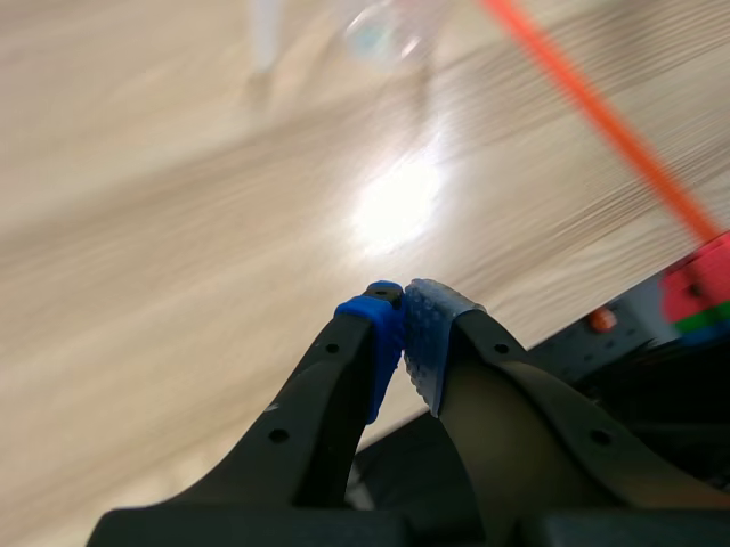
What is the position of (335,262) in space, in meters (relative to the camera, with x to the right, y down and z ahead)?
(-0.019, -0.012, 0.261)

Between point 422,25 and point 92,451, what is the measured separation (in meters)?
0.351

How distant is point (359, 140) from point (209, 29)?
0.484 ft

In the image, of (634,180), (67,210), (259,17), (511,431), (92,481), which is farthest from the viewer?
(259,17)

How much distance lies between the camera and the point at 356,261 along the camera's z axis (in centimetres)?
26.2

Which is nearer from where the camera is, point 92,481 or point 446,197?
point 92,481

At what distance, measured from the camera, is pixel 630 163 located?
30.0 cm

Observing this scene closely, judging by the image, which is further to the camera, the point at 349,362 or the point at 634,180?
the point at 634,180

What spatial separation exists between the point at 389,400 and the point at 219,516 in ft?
0.643

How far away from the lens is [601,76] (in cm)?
32.8

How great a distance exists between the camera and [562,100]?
318 millimetres

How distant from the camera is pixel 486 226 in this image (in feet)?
0.905

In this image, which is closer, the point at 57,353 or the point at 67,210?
the point at 57,353

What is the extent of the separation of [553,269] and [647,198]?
8.8 centimetres

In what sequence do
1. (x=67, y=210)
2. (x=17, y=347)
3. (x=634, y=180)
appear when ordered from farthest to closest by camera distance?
1. (x=634, y=180)
2. (x=67, y=210)
3. (x=17, y=347)

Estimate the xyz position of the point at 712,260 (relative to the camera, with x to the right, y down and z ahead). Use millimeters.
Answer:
(211, -14, 272)

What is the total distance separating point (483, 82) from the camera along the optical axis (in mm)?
320

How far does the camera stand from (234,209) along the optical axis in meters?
0.270

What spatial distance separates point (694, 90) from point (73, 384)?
0.449 metres

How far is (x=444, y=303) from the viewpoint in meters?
0.106

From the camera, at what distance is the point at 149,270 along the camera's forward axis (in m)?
0.253

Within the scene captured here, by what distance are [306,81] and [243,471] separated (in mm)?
302

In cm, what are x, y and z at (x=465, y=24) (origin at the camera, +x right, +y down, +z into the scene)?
(7.5, -19.9, 34.2)
